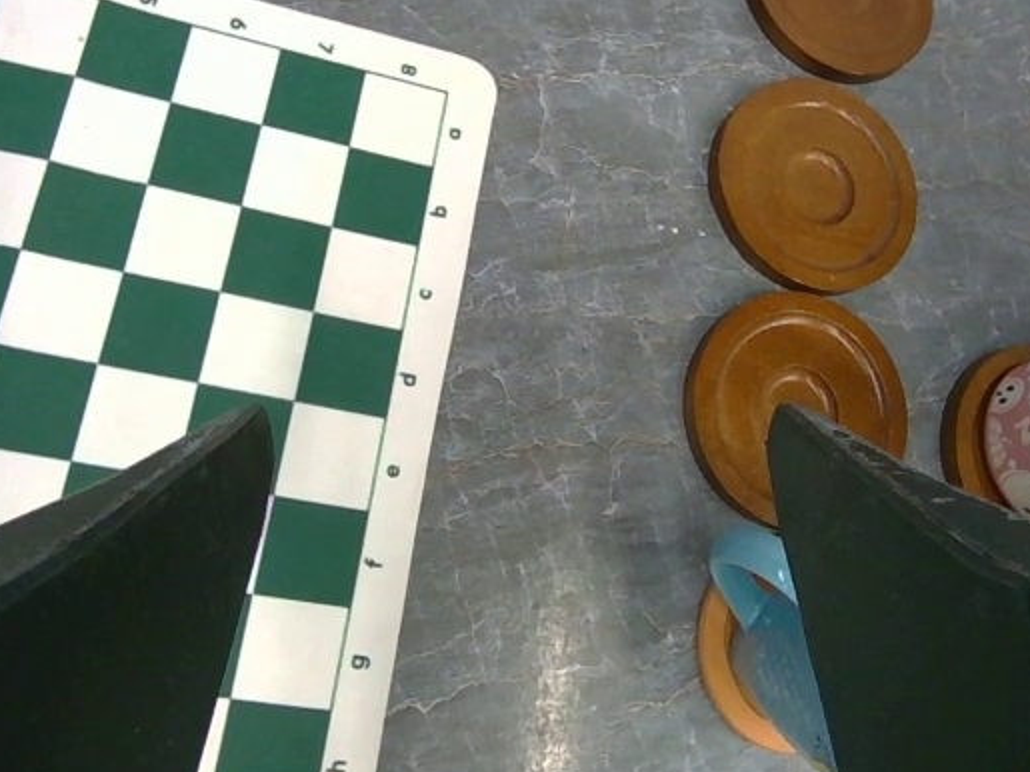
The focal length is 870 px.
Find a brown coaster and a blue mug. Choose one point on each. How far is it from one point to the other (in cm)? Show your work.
Brown coaster: pixel (813, 179), depth ≈ 42.5 cm
Blue mug: pixel (749, 557), depth ≈ 28.8 cm
Offset across the image ≈ 16.2 cm
Depth offset = 42.5 - 28.8 = 13.7 cm
Total distance = √(offset across the image² + depth offset²) = √(16.2² + 13.7²) = 21.2 cm
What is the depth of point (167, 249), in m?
0.34
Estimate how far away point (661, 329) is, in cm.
39.2
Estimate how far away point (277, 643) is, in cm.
32.2
